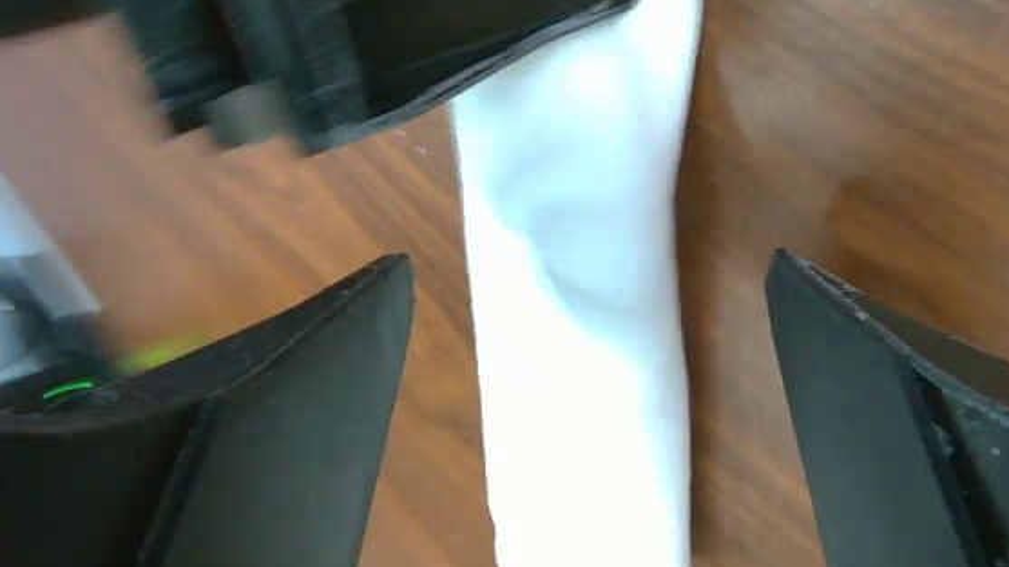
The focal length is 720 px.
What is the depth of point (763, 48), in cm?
16.9
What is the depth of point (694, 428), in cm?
20.1
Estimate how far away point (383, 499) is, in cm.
28.7
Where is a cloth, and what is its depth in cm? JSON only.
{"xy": [566, 136], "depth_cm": 17.1}
